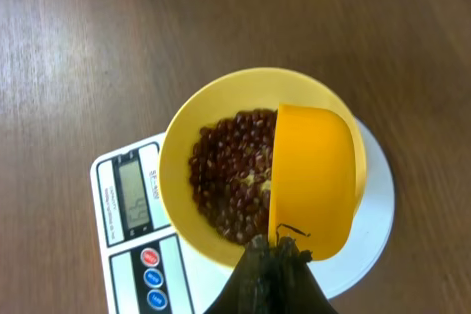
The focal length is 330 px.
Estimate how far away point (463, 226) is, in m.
0.247
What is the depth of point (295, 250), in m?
0.082
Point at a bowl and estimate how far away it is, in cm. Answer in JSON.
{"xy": [255, 88], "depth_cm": 21.7}
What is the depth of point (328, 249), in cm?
11.0
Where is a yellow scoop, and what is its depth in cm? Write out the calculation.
Pixel: (313, 198)
Endpoints: (311, 250), (320, 109)
Apparent size = √((320 - 311)² + (250 - 109)²) = 141 px
Actual size ≈ 5.1 cm
Distance from the camera = focal length · actual size / apparent size = 330 · 5.1 / 141 = 11.9 cm
